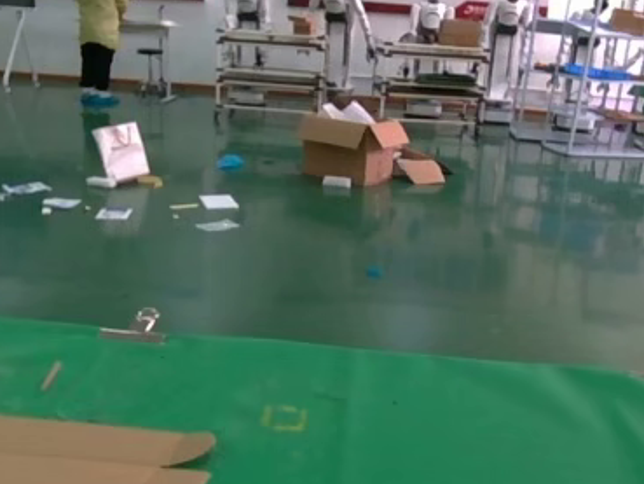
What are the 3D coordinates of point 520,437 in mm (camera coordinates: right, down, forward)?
(183, 180, 619)

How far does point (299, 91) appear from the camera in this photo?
266.11 inches

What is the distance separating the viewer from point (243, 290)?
3006mm

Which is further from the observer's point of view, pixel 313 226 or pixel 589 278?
pixel 313 226

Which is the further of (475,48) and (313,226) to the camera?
(475,48)

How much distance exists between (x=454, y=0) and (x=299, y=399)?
644.4 cm

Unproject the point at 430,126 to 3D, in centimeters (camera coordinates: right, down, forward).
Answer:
(108.0, -114.5, 673.8)

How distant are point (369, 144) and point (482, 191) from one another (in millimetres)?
1098

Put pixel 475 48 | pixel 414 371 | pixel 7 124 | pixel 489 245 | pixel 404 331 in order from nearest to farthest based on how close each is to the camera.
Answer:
pixel 414 371
pixel 404 331
pixel 489 245
pixel 7 124
pixel 475 48

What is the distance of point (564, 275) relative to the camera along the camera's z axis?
347.2 centimetres

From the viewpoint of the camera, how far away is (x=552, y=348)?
2710mm

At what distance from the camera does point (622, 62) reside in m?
6.130

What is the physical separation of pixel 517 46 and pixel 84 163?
4.196 metres

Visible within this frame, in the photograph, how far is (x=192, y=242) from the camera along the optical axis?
3.497 metres

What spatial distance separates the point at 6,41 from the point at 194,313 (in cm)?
542.1

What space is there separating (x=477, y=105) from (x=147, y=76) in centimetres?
333.4

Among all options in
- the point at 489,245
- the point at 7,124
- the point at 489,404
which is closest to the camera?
the point at 489,404

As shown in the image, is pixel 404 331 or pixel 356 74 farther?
pixel 356 74

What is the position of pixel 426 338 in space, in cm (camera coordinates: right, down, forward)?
(42.1, 38.4, 272.4)

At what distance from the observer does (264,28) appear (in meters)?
6.561

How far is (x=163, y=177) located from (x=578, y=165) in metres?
3.571

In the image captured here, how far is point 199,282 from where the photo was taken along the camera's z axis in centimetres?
304.4

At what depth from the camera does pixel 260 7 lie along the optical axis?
6619mm
